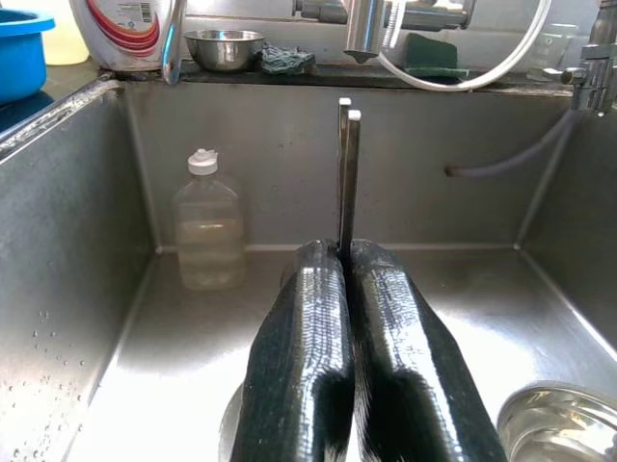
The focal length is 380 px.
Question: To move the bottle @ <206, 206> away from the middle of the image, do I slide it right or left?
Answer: left

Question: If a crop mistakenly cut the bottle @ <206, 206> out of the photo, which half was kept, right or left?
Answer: right

